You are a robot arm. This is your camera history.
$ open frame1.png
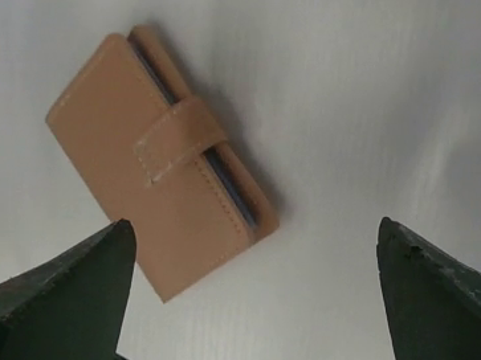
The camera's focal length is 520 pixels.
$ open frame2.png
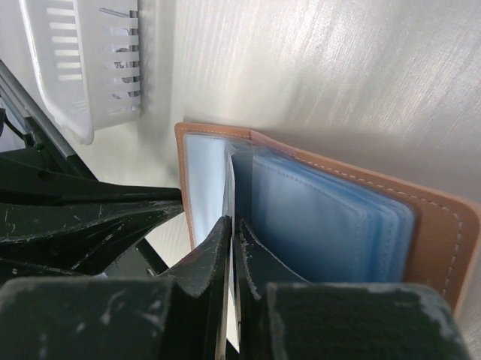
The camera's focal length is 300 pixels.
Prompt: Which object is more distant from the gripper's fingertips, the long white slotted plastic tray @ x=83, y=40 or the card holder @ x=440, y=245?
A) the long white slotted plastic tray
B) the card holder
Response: A

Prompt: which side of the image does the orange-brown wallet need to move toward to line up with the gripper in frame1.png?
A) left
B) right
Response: B

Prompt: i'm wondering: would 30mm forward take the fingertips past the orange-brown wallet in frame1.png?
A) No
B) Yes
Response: A

